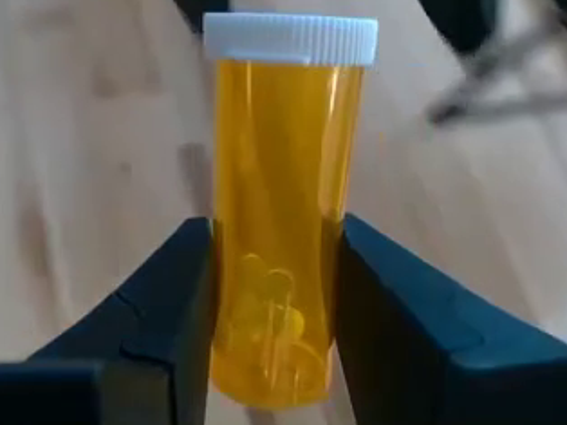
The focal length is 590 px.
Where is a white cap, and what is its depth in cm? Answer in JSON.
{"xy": [248, 37], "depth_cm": 8.8}
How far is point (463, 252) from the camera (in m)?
0.40
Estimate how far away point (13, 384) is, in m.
0.04
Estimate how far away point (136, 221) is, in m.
0.35
